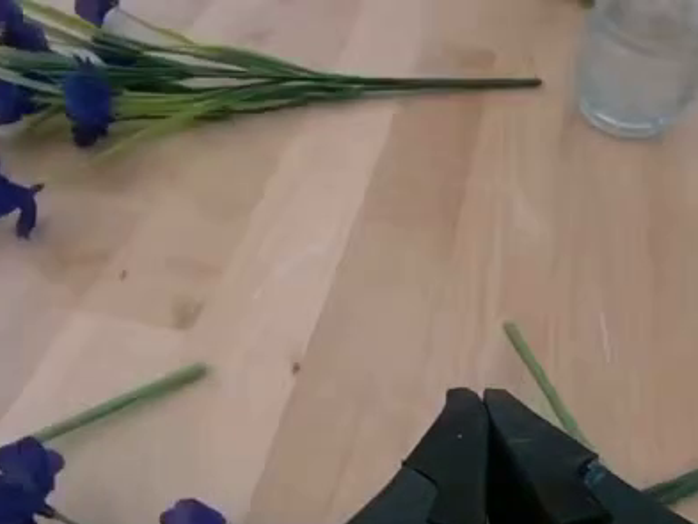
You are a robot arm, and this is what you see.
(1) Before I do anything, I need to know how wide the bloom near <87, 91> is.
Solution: 0.8 inches
